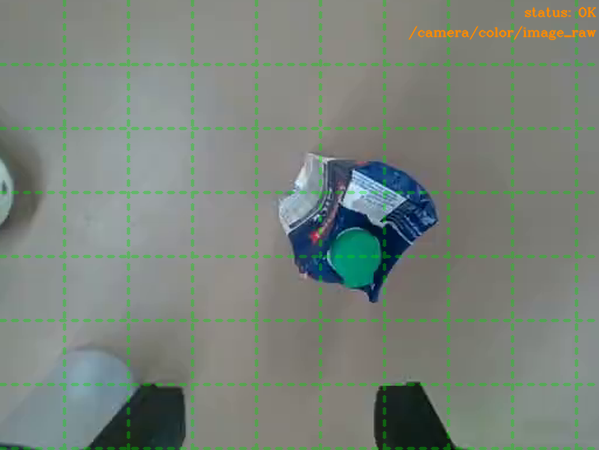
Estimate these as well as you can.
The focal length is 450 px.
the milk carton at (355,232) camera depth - 28.3 centimeters
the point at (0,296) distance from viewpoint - 44.6 centimeters
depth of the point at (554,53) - 46.3 centimeters
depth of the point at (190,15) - 42.3 centimeters
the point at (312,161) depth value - 43.6 centimeters
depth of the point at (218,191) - 45.1 centimeters
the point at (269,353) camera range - 48.4 centimeters
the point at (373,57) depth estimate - 44.5 centimeters
